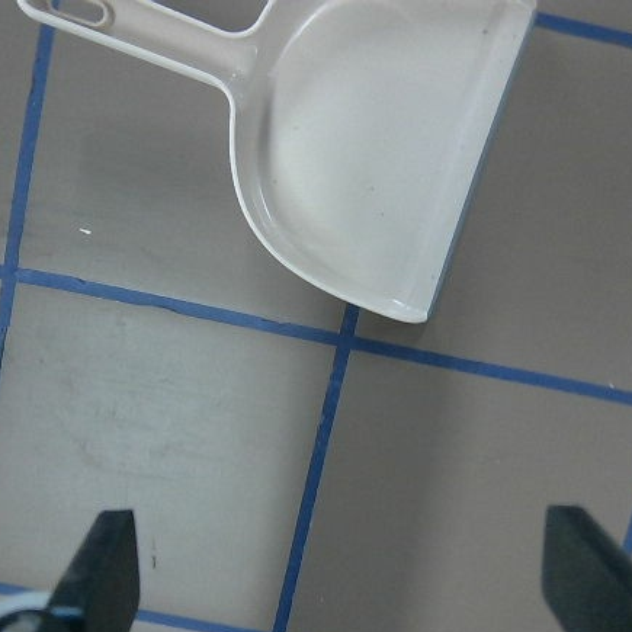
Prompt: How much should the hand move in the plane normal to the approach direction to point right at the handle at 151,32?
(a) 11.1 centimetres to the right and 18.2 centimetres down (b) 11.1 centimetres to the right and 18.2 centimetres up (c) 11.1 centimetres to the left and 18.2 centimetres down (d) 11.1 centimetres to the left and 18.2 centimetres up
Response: d

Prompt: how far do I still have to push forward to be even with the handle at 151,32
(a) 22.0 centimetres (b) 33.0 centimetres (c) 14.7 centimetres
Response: b

